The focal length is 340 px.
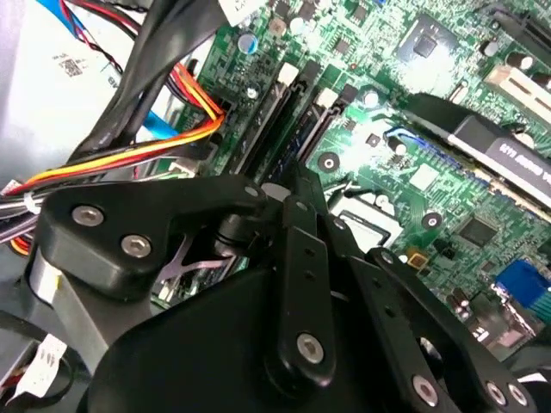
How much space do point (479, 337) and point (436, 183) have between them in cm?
12.6

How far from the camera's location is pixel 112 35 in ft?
0.552

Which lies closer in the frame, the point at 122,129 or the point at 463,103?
the point at 122,129

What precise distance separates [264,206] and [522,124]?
151 mm

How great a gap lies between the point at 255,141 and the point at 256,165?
0.022 m

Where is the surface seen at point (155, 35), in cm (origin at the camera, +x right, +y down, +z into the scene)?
(-3.3, -4.6, 9.3)

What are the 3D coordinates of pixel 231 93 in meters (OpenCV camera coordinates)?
(-0.021, -0.054, 0.167)

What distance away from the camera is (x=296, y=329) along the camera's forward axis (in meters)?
0.067

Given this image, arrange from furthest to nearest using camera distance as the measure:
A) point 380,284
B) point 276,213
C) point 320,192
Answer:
point 320,192
point 276,213
point 380,284

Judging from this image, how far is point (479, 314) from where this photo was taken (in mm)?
227

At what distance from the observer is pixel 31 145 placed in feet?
0.641

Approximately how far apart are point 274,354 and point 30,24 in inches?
7.86

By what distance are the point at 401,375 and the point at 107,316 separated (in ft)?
0.198

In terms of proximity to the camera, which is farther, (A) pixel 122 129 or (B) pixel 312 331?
(A) pixel 122 129

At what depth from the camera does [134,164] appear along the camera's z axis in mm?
133

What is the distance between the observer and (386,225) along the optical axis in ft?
0.656

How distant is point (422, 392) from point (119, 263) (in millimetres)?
65

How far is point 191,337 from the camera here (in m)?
0.064

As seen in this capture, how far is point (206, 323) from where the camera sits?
68 mm

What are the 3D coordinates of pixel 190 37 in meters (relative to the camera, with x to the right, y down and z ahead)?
(-0.023, -0.045, 0.092)

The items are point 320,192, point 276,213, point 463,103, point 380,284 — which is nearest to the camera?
point 380,284

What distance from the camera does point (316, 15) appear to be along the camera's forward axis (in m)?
0.152
